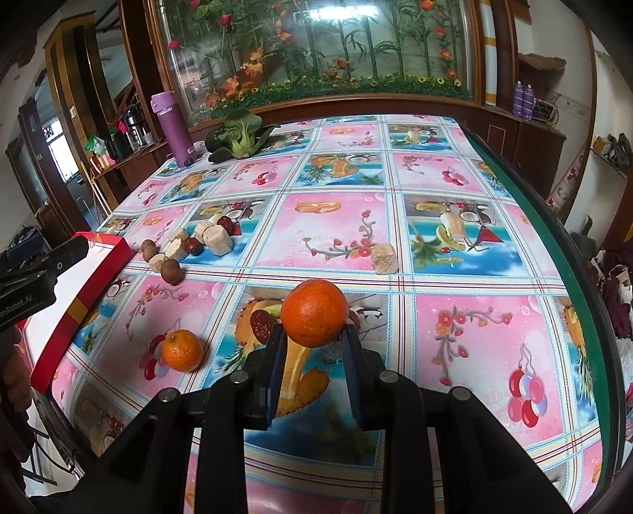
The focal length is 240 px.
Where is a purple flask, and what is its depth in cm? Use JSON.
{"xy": [165, 106], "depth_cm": 41.3}
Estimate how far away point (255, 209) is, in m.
0.30
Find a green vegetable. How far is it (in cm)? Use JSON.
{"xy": [242, 134], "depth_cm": 42.4}
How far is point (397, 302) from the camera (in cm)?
17.6
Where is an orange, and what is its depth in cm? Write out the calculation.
Pixel: (315, 307)
Edge pixels: (295, 341), (333, 284)
Apparent span = √((333 − 295)² + (341 − 284)²) = 69 px
Real span ≈ 3.3 cm
Depth = focal length × real span / apparent span = 240 × 3.3 / 69 = 11.5 cm
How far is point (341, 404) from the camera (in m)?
0.13
